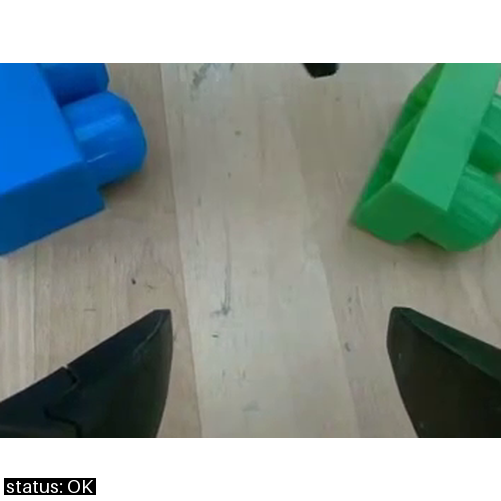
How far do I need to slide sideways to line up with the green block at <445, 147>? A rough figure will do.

right: 5 centimetres

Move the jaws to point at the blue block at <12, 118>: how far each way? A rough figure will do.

left: 8 centimetres, then up: 4 centimetres

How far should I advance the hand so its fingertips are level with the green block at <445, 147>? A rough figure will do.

5 centimetres

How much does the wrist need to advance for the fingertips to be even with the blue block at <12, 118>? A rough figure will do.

4 centimetres

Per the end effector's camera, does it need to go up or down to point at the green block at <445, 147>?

up

